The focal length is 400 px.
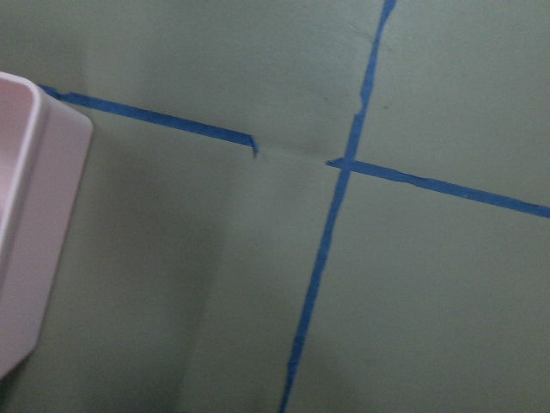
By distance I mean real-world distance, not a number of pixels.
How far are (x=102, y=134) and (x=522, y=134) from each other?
0.381 meters

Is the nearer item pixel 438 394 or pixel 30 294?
pixel 30 294

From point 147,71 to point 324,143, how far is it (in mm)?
170

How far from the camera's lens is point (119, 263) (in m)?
0.365

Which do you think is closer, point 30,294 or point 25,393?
point 30,294

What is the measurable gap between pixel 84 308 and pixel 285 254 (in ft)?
0.634

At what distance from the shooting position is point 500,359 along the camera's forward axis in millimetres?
379

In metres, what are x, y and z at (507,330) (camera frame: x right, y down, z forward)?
(0.220, 0.119, 0.377)

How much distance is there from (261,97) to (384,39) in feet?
0.396

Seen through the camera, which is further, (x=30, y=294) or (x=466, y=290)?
(x=466, y=290)

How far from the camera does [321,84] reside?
0.356 m

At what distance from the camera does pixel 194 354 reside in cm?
37.3

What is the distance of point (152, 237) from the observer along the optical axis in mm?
364

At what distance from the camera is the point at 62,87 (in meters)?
0.352

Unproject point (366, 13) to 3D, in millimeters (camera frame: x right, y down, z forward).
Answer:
(80, -170, 351)

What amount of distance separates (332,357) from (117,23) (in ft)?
1.182

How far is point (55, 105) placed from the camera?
0.936 feet

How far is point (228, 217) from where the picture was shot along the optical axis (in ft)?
1.193

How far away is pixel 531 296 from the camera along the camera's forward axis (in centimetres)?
37.5

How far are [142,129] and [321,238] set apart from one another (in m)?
0.190

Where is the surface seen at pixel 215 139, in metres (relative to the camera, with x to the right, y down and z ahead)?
(-0.055, -0.059, 0.358)
